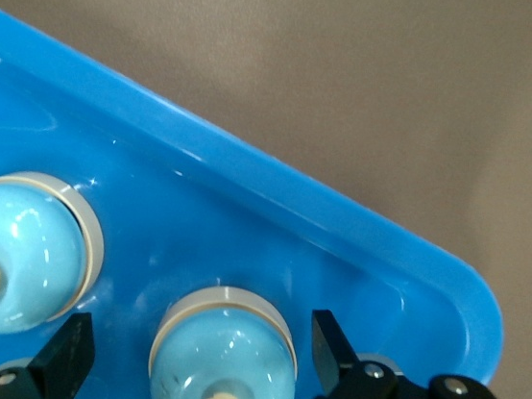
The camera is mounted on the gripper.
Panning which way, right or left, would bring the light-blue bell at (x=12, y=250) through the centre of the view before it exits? left
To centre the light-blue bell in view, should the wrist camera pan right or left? left
